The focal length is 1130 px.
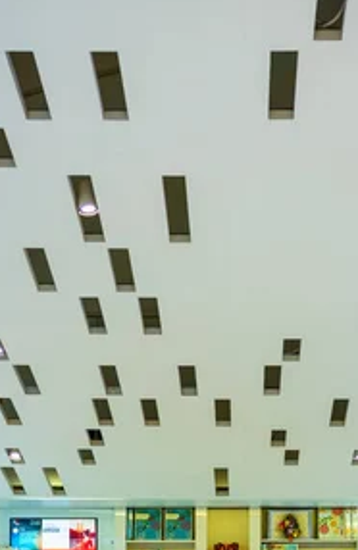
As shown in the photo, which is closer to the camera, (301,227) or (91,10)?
(91,10)

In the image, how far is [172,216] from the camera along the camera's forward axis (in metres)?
8.28

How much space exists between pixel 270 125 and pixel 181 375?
3.25 metres

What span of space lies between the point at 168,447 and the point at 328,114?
4.49 m

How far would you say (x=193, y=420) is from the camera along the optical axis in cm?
986

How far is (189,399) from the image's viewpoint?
956 cm

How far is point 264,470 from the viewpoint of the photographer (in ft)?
35.3

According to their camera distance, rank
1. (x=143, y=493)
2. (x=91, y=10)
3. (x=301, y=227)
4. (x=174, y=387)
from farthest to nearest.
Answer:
1. (x=143, y=493)
2. (x=174, y=387)
3. (x=301, y=227)
4. (x=91, y=10)

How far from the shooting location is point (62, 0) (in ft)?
20.4

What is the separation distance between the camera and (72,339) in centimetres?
883

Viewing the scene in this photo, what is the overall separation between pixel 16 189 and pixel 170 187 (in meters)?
1.18

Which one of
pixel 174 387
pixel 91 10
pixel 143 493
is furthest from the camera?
pixel 143 493

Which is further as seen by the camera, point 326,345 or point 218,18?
point 326,345

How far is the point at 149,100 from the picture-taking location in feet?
22.2

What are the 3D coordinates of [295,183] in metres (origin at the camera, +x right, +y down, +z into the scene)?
(0.75, -0.58, 7.30)

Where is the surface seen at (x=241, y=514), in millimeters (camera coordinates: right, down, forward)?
(707, 2712, 12583)

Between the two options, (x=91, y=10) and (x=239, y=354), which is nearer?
(x=91, y=10)

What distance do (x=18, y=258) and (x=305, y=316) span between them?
7.11 ft

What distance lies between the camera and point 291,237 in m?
7.71

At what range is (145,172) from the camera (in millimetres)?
7290

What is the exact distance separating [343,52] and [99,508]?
7.52 m

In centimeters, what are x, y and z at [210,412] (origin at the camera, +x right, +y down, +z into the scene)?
(27, 119, 972)

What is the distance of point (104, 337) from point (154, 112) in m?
2.47
